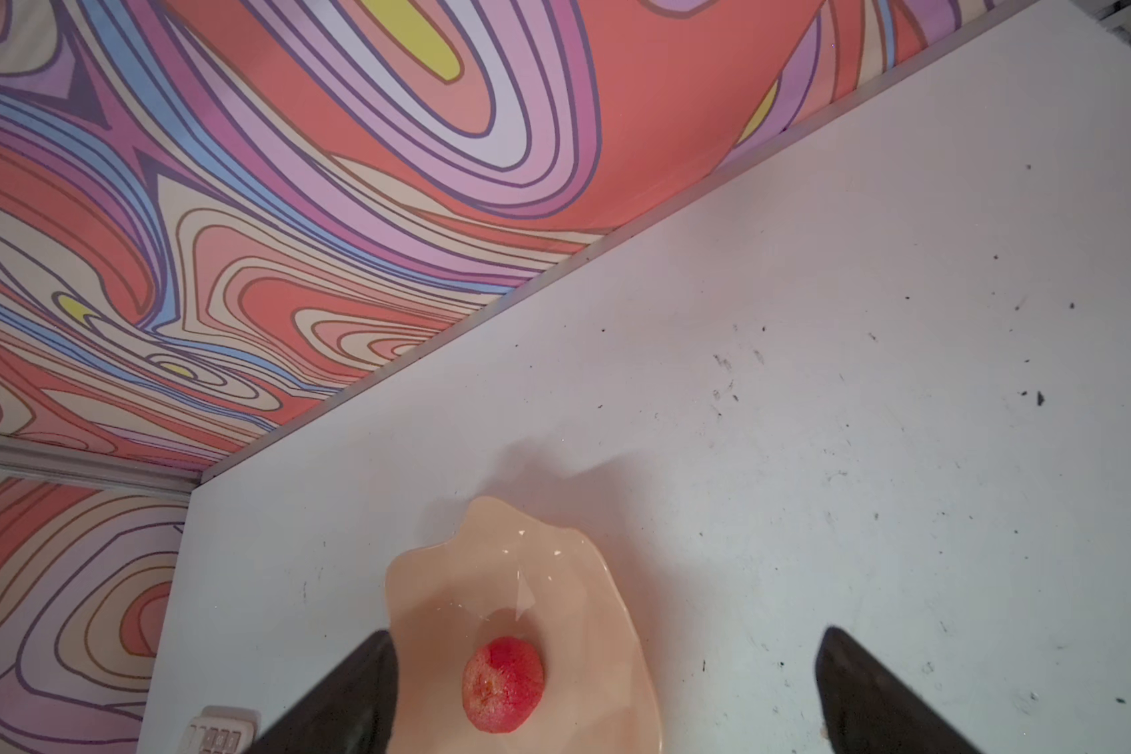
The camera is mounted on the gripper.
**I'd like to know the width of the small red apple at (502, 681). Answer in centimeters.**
5.6 cm, roughly.

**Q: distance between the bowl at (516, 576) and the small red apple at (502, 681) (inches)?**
Roughly 2.8 in in a straight line.

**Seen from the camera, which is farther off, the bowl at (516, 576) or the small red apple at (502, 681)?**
The more distant is the bowl.

